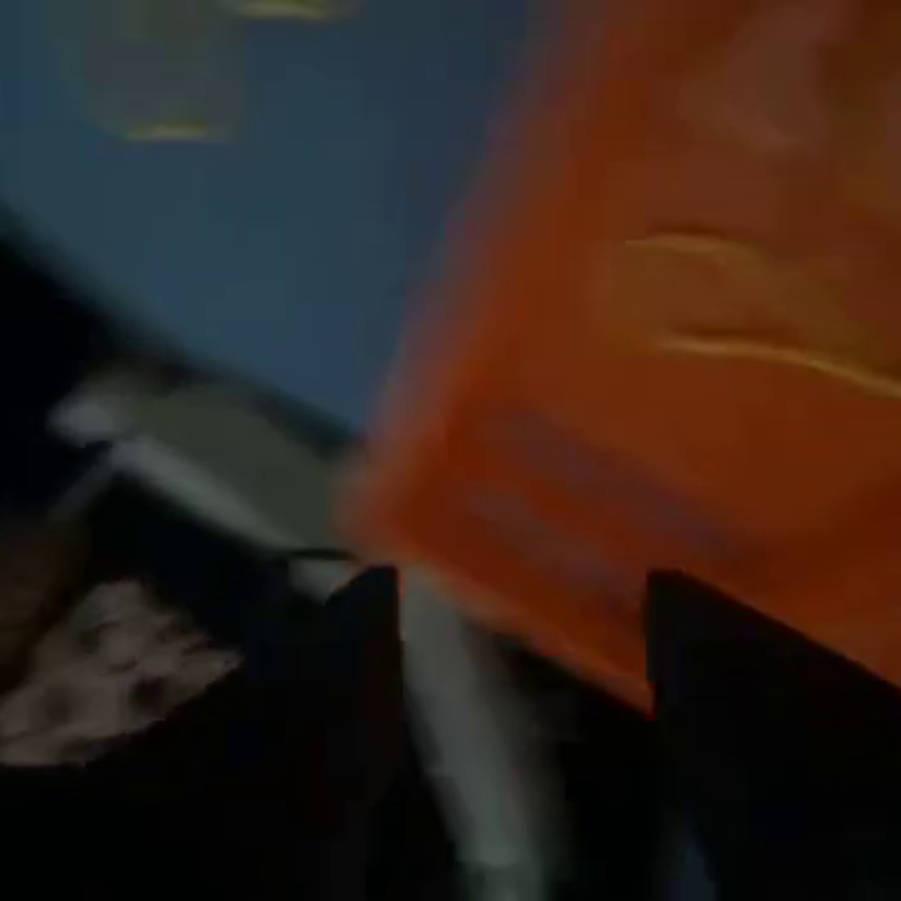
1. Compute the depth of the basket at pixel (847,329) in camera coordinates.
a: 30.3 centimetres
b: 56.6 centimetres
c: 16.2 centimetres
d: 8.7 centimetres
c
2. Is the basket at pixel (847,329) leftward or rightward of the gripper?
a: left
b: right
b
3. wrist camera vertical offset from the gripper's centerline to the basket at pixel (847,329)
a: up by 2.2 centimetres
b: down by 2.2 centimetres
a
